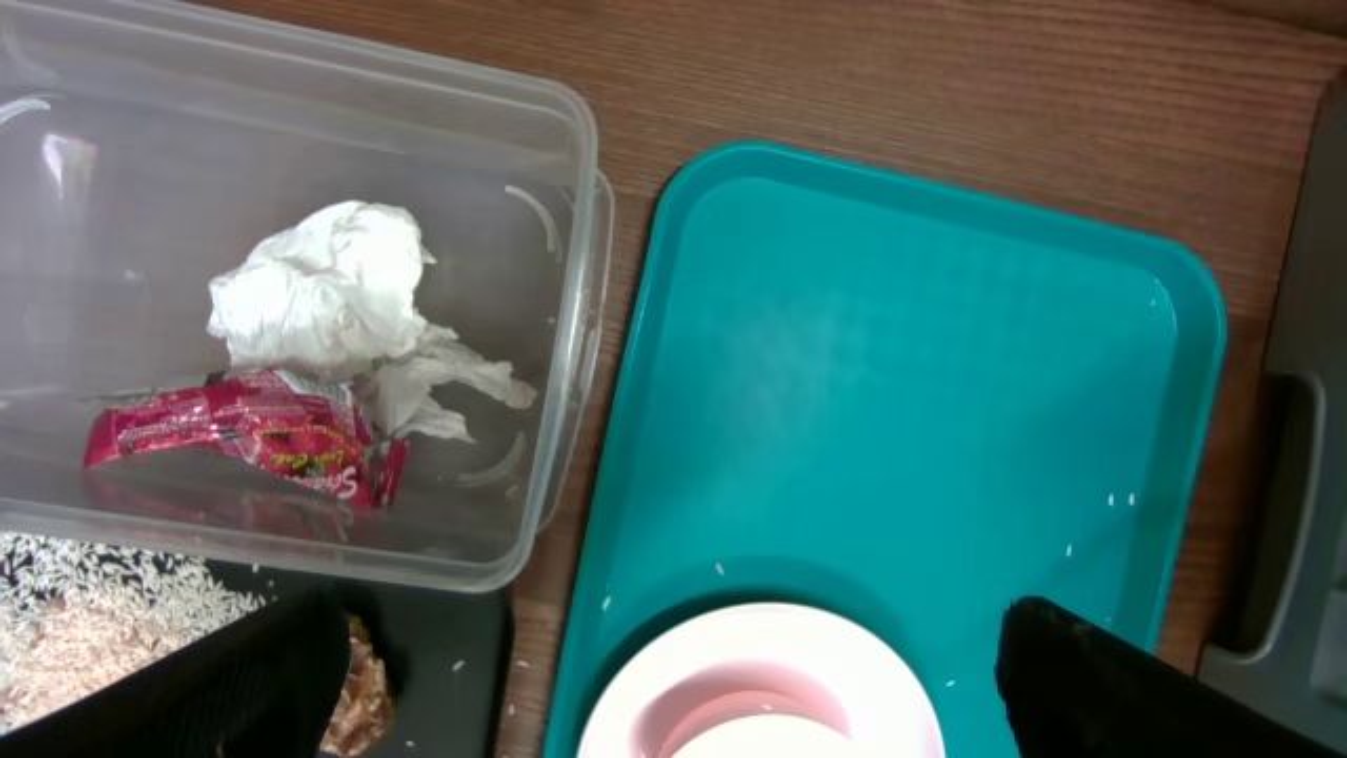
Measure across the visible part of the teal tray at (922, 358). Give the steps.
Real size ≈ 30.6 cm
Opposite edges: (607, 438), (1171, 568)
Size in the image = sqrt((1171 - 607)^2 + (568 - 438)^2) = 579 px
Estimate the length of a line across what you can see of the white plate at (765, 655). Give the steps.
Real size ≈ 15.3 cm
Opposite edges: (613, 681), (916, 681)
Size in the image = 916 - 613 = 303 px
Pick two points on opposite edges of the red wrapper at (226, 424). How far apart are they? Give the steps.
Real size ≈ 12.3 cm
Opposite edges: (113, 408), (405, 450)
Size in the image = sqrt((405 - 113)^2 + (450 - 408)^2) = 295 px
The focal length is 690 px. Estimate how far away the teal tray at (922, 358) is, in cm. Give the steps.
Distance = focal length * real size / size in the image = 690 * 30.6 / 579 = 36.5 cm
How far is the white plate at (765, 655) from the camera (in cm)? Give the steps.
Distance = focal length * real size / size in the image = 690 * 15.3 / 303 = 34.8 cm
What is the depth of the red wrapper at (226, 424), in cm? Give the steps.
Distance = focal length * real size / size in the image = 690 * 12.3 / 295 = 28.8 cm
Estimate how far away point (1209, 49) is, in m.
0.365
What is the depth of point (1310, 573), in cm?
32.9
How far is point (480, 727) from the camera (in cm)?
34.5
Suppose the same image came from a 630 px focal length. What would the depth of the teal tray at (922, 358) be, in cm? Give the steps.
Distance = focal length * real size / size in the image = 630 * 30.6 / 579 = 33.3 cm
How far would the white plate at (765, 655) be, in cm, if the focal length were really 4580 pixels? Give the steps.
Distance = focal length * real size / size in the image = 4580 * 15.3 / 303 = 231.3 cm
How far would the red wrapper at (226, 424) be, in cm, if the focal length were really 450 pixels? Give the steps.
Distance = focal length * real size / size in the image = 450 * 12.3 / 295 = 18.8 cm
